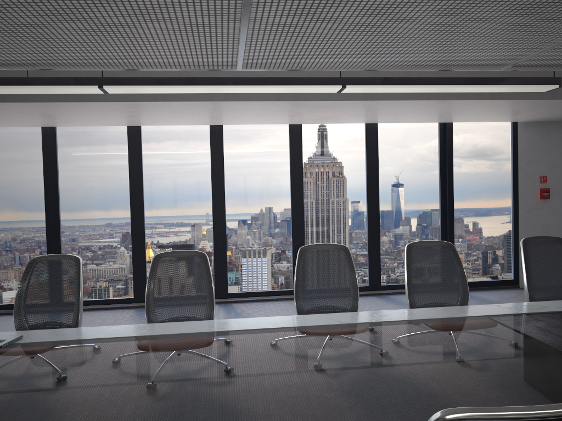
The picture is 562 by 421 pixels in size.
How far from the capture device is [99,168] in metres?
6.84

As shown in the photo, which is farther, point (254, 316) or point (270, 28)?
point (254, 316)

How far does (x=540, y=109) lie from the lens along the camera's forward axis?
6.17 metres

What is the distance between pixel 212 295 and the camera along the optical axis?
345cm

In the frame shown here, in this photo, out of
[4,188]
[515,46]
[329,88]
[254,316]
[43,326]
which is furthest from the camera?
[4,188]

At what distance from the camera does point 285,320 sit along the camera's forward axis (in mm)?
3110

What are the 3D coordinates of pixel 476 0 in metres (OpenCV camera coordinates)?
(0.78, -0.84, 1.94)

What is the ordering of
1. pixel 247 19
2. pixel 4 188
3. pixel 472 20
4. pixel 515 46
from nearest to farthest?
1. pixel 247 19
2. pixel 472 20
3. pixel 515 46
4. pixel 4 188

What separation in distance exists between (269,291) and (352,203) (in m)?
1.80

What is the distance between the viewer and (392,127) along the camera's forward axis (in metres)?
7.31

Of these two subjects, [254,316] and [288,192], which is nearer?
[254,316]

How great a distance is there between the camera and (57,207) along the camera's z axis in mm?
6776

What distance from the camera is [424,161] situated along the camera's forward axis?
738 centimetres

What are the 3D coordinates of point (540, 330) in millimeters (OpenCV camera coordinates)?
(1480, 683, 2771)

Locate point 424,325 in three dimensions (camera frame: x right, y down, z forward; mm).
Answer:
(866, 694, 2936)

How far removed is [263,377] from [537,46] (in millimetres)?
2219

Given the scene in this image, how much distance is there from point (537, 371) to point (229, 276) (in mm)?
5294

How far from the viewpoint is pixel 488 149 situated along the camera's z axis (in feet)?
24.4

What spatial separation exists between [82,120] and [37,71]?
1.27 m

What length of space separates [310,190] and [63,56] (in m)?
4.95

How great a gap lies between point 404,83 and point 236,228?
3622 millimetres

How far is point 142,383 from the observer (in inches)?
84.4

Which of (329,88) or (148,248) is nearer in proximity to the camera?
(329,88)
